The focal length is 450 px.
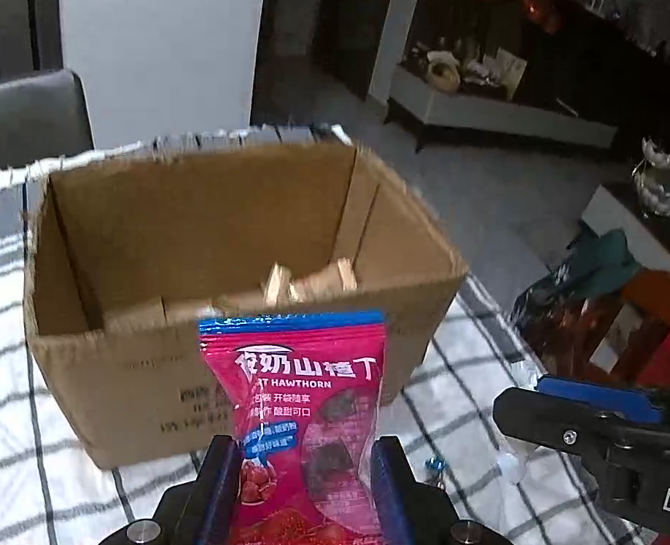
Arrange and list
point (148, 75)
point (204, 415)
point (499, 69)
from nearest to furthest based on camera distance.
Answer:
point (204, 415), point (148, 75), point (499, 69)

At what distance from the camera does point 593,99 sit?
2782 mm

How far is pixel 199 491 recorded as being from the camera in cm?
8.6

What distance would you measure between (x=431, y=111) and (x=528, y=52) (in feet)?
2.93

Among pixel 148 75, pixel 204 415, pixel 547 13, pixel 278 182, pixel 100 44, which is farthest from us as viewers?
pixel 547 13

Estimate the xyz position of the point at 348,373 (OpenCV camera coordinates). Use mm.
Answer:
(4, 29, 128)

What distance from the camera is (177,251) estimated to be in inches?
13.16

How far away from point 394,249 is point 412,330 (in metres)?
0.07

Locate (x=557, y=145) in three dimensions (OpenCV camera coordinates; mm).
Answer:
(1669, -998, 2999)

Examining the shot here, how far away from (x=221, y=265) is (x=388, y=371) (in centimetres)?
16.4

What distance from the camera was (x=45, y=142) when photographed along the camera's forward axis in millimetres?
536

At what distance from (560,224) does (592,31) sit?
5.097 ft

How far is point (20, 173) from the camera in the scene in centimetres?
49.2

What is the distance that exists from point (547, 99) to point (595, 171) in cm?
78.9

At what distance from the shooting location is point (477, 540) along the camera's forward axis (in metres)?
0.07

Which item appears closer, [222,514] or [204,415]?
[222,514]

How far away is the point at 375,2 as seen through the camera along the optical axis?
2.49 m

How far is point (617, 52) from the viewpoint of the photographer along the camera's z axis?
2.57 m

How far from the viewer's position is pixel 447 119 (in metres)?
2.28

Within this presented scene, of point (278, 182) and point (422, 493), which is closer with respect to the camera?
point (422, 493)

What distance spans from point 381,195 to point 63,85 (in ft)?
1.70

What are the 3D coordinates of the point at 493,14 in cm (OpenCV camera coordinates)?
(94.1, -153.9, 221.3)

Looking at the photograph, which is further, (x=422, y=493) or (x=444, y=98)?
(x=444, y=98)
